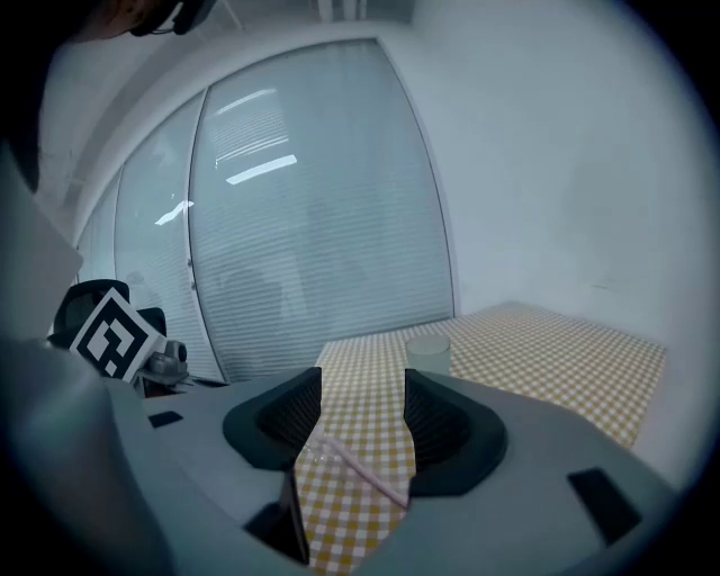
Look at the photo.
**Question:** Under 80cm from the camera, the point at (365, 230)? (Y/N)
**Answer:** Y

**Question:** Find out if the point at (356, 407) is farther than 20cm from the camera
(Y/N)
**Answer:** Y

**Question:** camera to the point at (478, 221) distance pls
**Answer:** The point at (478, 221) is at a depth of 56.8cm.

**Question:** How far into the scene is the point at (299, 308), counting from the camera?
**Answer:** From the viewpoint of this photo, the point at (299, 308) is 62.0cm away.

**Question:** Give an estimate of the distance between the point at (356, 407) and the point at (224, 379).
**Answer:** The direct distance between the point at (356, 407) and the point at (224, 379) works out to 78.8cm.

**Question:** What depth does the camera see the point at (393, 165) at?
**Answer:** Looking through the camera, the point at (393, 165) is about 56.5cm away.

